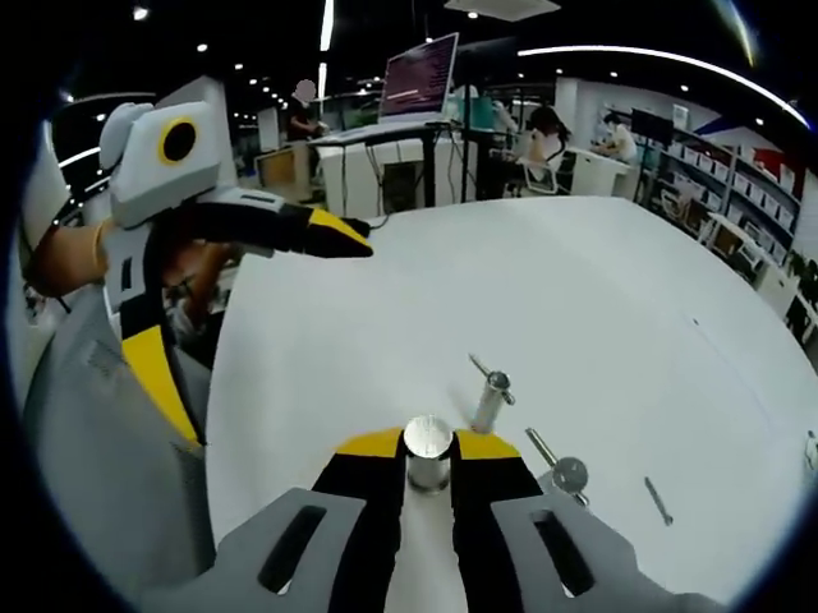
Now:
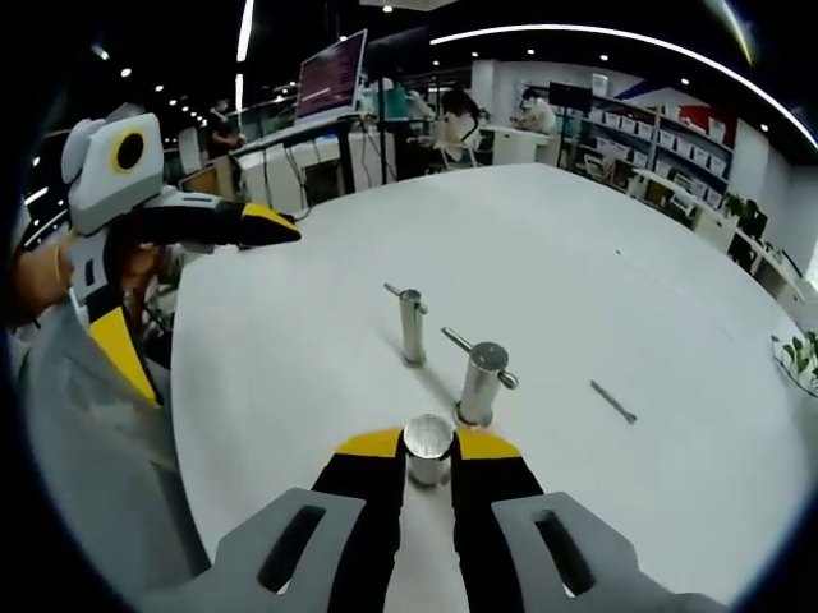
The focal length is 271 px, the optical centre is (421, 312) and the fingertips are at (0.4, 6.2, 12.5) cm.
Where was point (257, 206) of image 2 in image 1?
[326, 214]
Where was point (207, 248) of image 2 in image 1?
[266, 251]
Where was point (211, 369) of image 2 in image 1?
[257, 370]
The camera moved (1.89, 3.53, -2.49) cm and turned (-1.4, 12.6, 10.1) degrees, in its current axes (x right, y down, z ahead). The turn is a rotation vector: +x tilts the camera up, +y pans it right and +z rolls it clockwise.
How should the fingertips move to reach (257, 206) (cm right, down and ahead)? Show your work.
Match in image 1: (326, 214)
Lens distortion: too large to triangulate
Estimated depth: about 16.0 cm
Right of the camera: about -11.9 cm
Down from the camera: about -7.7 cm
From the fingertips = (right, down, depth) - fingertips = (-11.9, -7.7, 16.0) - (0.4, 6.2, 12.5) = (-12.3, -13.9, 3.5) cm
Between the fingers? no
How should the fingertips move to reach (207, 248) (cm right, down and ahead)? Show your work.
Match in image 1: (266, 251)
Lens distortion: too large to triangulate
Estimated depth: about 15.2 cm
Right of the camera: about -16.0 cm
Down from the camera: about -4.8 cm
From the fingertips = (right, down, depth) - fingertips = (-16.0, -4.8, 15.2) - (0.4, 6.2, 12.5) = (-16.4, -11.0, 2.7) cm
Between the fingers? no
